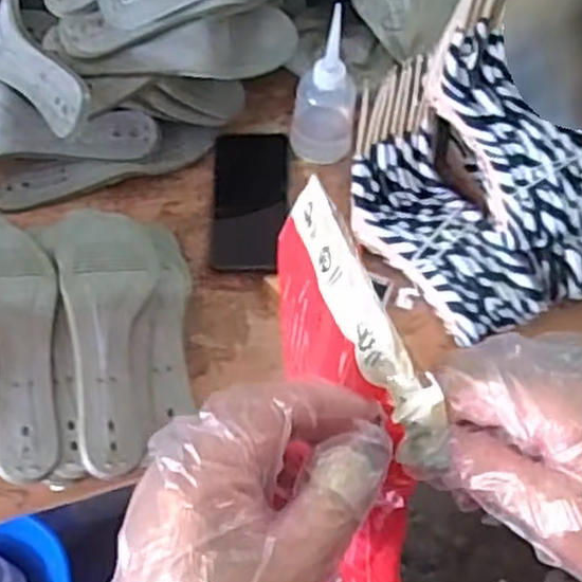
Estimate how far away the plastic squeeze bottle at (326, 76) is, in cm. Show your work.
Opposite edges: (337, 2), (320, 165)
Actual size: about 15.7 cm
Size in the image = sqrt((337 - 320)^2 + (165 - 2)^2) = 164 px
Focal length: about 800 px
Distance from the camera = focal length * actual size / size in the image = 800 * 15.7 / 164 = 76.6 cm
